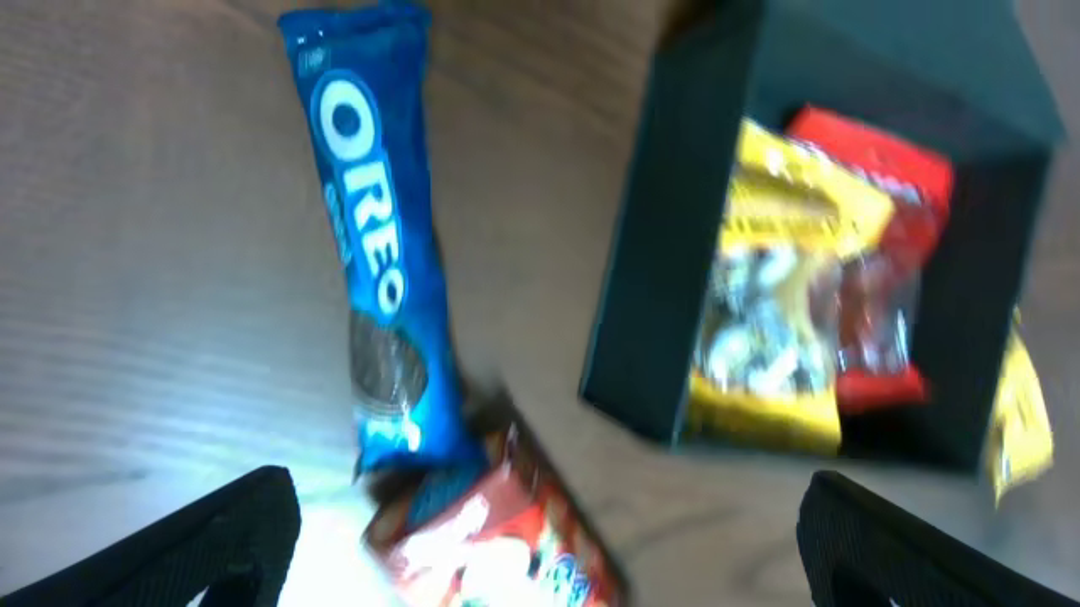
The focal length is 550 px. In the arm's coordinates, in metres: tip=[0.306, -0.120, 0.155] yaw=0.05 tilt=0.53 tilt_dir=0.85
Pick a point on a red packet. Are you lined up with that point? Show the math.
Red packet: pixel (901, 167)
Where the gripper would land: (419, 366)
Gap right in the image ≈ 0.258 m
Gap up in the image ≈ 0.093 m
Image right, in the arm's axes = (cos(yaw), sin(yaw)) = (cos(0.05), sin(0.05)) = (0.999, 0.050)
Image up, in the arm's axes = (-sin(yaw), cos(yaw)) = (-0.050, 0.999)
Move = gap right × image right + gap up × image up = 0.258 × (0.999, 0.050) + 0.093 × (-0.050, 0.999) = (0.253, 0.106) m
New position = tip + move = (0.306, -0.120) + (0.253, 0.106) = (0.559, -0.014) m
Length of the move = √(0.253² + 0.106²) = 0.274 m
Lined up (within 0.02 m)? 0.274 ≥ 0.02, so no
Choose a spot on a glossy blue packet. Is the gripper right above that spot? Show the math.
Glossy blue packet: pixel (358, 49)
Where the gripper would land: (419, 366)
Gap right in the image ≈ -0.020 m
Gap up in the image ≈ 0.115 m
Image right, in the arm's axes = (cos(yaw), sin(yaw)) = (cos(0.05), sin(0.05)) = (0.999, 0.050)
Image up, in the arm's axes = (-sin(yaw), cos(yaw)) = (-0.050, 0.999)
Move = gap right × image right + gap up × image up = -0.020 × (0.999, 0.050) + 0.115 × (-0.050, 0.999) = (-0.026, 0.114) m
New position = tip + move = (0.306, -0.120) + (-0.026, 0.114) = (0.280, -0.006) m
Length of the move = √((-0.026)² + 0.114²) = 0.117 m
Lined up (within 0.02 m)? 0.117 ≥ 0.02, so no
